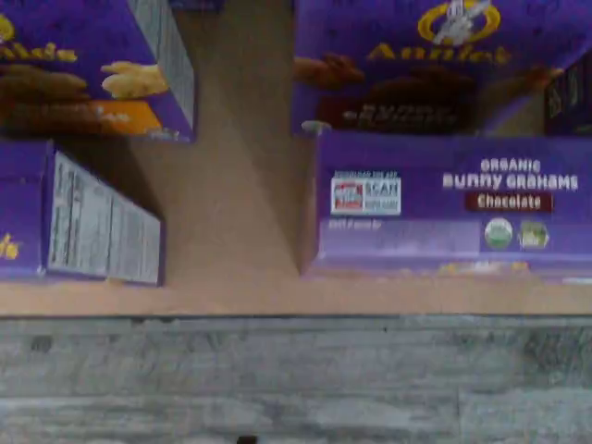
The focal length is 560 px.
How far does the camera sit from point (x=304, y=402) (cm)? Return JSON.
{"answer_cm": 45.1}
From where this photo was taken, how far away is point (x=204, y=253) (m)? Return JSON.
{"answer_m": 0.393}
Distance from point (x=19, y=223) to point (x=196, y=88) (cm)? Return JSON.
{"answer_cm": 23.3}
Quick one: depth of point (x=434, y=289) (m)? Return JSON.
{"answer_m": 0.398}
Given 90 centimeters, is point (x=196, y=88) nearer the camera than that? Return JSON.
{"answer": true}
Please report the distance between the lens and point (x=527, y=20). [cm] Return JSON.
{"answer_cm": 23.6}
